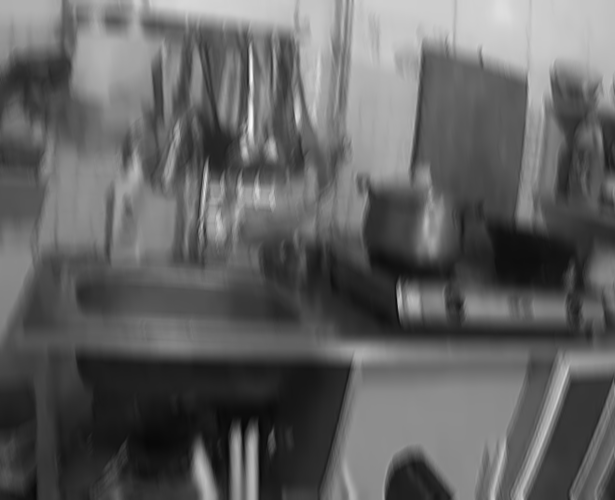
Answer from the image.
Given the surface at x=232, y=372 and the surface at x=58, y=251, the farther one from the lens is the surface at x=58, y=251.
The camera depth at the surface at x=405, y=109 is 1.67 m.
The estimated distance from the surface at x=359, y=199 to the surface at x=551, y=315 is 0.62 m.
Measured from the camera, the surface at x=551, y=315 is 1.36 m away.
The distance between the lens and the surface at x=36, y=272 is 1.20 m.
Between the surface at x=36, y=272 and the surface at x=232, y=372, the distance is 0.52 m.
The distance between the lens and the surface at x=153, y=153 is 1.36 m.
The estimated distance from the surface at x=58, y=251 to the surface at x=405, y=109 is 1.06 m.
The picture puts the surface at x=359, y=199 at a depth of 1.65 m.
